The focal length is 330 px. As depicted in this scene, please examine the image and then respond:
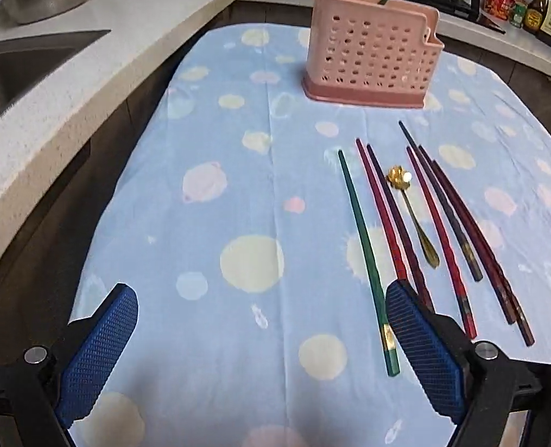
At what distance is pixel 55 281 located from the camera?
11.64 inches

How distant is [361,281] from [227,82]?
32.6 centimetres

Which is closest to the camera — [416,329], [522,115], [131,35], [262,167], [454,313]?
[416,329]

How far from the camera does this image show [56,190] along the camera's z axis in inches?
10.85

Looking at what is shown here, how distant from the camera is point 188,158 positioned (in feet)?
1.074

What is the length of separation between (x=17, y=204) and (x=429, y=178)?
41.1cm

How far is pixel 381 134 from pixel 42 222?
39.0cm

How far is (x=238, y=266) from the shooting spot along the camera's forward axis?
0.259 m

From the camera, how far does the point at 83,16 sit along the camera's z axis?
0.498m

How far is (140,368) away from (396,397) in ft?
0.575

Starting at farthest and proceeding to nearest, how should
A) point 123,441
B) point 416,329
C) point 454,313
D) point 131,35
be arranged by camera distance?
1. point 131,35
2. point 454,313
3. point 123,441
4. point 416,329

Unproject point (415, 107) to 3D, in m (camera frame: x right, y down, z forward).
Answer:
(0.208, -0.166, 0.440)

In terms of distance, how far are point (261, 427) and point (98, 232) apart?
20.8 centimetres

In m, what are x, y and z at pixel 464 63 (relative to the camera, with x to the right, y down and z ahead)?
(0.412, -0.327, 0.570)

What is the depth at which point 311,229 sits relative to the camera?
0.287 m

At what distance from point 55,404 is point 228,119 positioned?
14.09 inches

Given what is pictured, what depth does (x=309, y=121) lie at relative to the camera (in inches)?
15.20

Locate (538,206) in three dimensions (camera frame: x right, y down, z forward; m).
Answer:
(0.340, -0.010, 0.332)

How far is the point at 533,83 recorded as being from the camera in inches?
27.36

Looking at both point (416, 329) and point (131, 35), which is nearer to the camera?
point (416, 329)

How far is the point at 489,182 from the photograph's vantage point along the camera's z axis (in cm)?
35.2

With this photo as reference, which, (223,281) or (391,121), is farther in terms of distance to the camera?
(391,121)

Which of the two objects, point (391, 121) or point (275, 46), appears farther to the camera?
point (275, 46)
